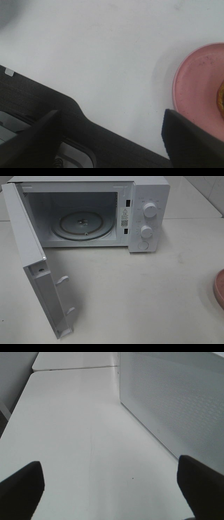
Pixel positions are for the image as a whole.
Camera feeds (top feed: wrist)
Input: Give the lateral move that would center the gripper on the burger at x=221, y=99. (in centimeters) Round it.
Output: Right 19cm.
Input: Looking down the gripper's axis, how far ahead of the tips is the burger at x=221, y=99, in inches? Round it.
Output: About 7in.
